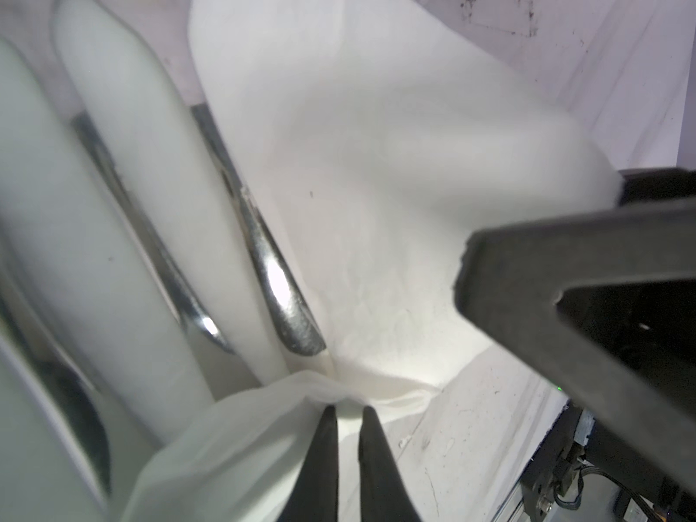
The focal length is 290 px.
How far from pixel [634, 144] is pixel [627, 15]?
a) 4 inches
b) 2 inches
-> a
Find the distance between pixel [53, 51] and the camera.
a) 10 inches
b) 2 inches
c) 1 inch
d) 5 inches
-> b
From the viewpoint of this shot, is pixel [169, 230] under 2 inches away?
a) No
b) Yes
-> a
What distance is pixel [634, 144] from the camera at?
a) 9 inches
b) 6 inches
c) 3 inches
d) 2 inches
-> a
